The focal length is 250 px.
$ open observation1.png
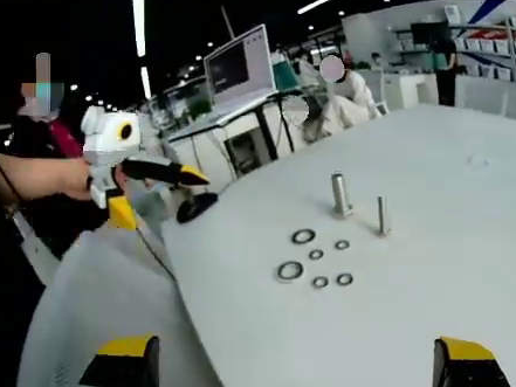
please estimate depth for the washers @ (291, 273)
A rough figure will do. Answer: ~11 inches
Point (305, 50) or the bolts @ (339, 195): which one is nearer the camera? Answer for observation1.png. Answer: the bolts @ (339, 195)
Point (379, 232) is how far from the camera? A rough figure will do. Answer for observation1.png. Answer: ~12 inches
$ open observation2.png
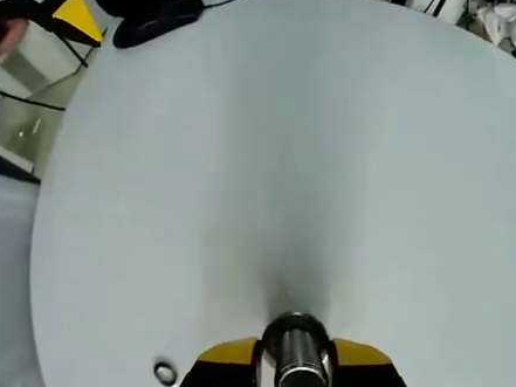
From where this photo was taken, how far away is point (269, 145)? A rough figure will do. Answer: ~6 inches
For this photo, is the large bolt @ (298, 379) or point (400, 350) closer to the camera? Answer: the large bolt @ (298, 379)
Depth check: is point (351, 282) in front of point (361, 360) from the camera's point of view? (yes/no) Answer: no
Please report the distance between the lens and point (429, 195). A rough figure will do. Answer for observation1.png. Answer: ~13 inches
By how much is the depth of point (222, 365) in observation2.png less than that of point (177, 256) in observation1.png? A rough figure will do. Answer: 14 inches
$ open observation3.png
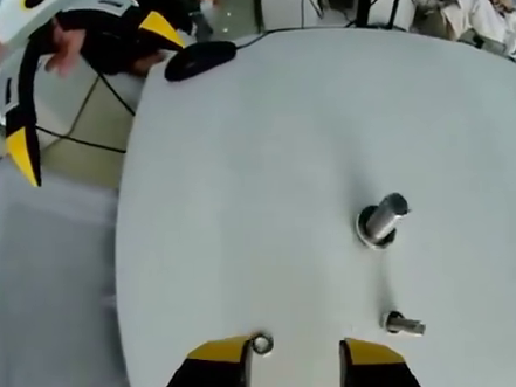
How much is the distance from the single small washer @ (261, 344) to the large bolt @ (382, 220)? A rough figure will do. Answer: ~5 inches
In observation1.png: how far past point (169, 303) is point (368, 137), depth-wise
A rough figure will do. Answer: ~14 inches
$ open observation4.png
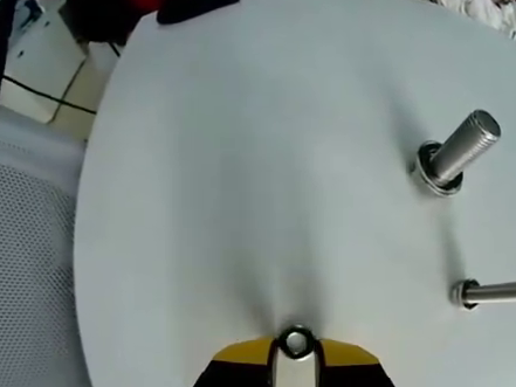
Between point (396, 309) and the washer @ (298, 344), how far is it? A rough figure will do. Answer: ~2 inches
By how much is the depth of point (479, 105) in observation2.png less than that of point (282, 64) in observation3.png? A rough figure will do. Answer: 6 inches
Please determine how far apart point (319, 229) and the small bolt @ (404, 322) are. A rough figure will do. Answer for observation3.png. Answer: ~4 inches
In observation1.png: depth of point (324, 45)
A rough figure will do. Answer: ~155 inches
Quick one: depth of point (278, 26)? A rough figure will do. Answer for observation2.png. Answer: ~8 inches
